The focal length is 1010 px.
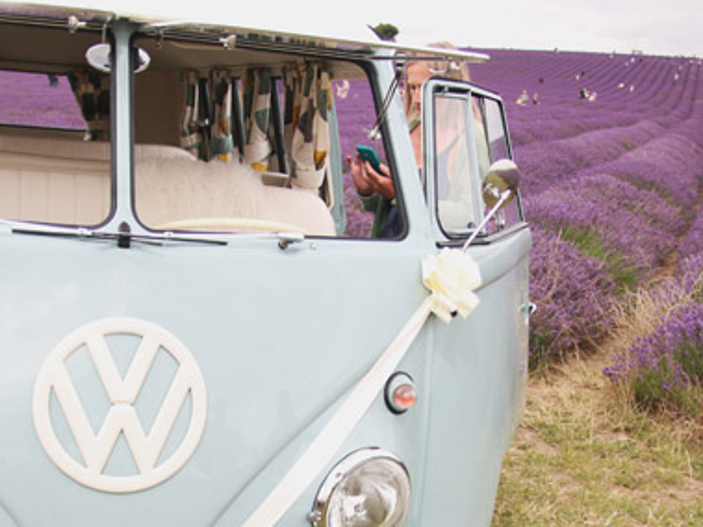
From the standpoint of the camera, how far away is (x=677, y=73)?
201 feet

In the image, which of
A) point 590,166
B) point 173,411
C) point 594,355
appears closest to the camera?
point 173,411

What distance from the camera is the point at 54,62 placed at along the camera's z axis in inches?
185

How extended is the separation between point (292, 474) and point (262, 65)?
7.03ft

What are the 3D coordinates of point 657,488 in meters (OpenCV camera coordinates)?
(1.54, 1.13, 5.04)

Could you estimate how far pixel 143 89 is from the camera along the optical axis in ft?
16.0

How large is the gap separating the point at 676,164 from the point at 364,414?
52.0ft

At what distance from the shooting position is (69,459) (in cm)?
215

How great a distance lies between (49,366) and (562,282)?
534 centimetres

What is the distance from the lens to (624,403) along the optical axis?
6021 millimetres

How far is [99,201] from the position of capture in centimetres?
303

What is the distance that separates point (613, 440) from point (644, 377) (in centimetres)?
51

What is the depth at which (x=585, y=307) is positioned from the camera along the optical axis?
23.5ft

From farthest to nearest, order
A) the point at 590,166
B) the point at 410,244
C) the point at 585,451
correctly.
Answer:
the point at 590,166 → the point at 585,451 → the point at 410,244

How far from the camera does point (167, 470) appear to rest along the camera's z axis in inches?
86.9

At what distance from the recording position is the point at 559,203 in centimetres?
920

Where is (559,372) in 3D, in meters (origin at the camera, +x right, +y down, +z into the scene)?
(1.41, 0.74, 6.86)

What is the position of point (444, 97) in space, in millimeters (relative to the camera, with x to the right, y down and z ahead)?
(281, -501, 3147)

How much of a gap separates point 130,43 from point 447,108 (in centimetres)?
104

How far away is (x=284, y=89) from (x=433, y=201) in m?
1.62

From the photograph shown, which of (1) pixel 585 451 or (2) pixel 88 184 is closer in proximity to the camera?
(2) pixel 88 184

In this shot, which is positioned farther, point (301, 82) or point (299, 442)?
point (301, 82)

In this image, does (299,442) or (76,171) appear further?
(76,171)
